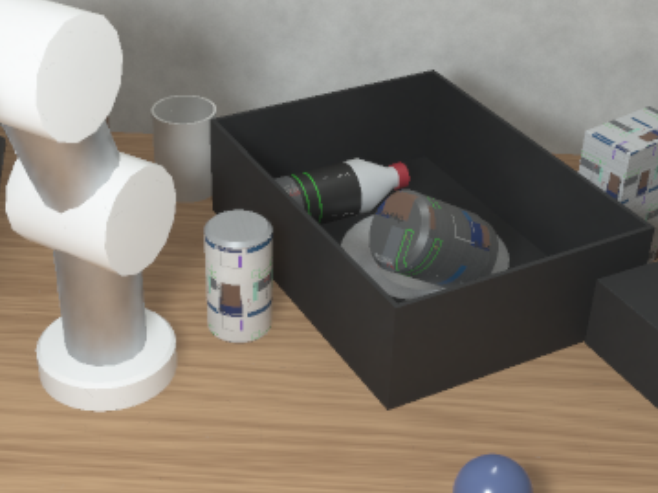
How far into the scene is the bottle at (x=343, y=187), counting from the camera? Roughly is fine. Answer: 1.3 m
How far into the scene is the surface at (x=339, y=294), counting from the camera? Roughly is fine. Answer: 1.1 m
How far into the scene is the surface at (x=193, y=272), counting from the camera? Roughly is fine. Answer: 1.3 m
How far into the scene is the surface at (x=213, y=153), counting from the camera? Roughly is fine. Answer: 1.4 m
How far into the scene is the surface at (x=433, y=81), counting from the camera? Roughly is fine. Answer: 1.5 m
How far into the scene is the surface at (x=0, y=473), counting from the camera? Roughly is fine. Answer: 1.0 m
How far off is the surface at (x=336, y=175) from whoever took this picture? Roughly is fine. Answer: 1.4 m
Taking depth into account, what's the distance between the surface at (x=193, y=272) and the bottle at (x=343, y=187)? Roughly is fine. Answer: 0.2 m
